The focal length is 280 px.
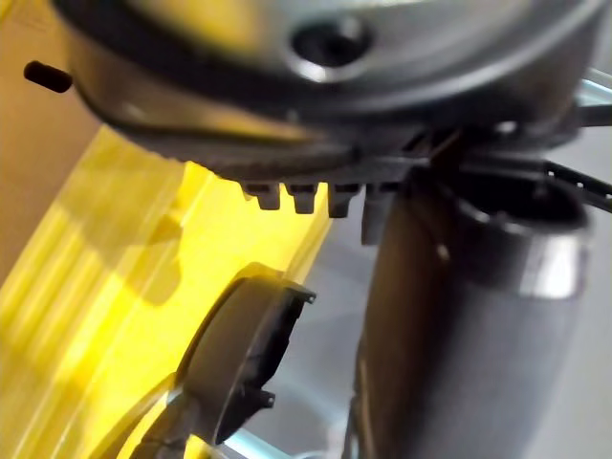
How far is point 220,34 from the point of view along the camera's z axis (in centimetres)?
4.2

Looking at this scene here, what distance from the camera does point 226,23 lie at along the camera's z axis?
41mm

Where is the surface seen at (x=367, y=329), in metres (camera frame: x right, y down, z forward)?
(0.011, 0.020, 0.067)

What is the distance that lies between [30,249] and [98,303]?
0.114 feet

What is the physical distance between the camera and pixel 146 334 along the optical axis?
0.450 feet

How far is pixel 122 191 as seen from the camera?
11.1 cm

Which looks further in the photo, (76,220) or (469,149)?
(76,220)

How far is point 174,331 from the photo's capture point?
15.4 cm

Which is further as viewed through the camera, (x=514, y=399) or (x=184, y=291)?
(x=184, y=291)

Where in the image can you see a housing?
(243,354)

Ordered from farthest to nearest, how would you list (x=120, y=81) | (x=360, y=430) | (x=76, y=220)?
(x=76, y=220)
(x=360, y=430)
(x=120, y=81)

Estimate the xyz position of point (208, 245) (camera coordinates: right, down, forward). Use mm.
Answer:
(-57, 0, 149)

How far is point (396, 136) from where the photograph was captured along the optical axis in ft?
0.16

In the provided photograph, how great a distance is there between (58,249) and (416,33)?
0.14m

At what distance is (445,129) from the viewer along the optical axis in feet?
0.16

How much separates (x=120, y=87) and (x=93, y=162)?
3.39 inches

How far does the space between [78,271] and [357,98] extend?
123mm

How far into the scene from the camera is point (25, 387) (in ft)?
0.38
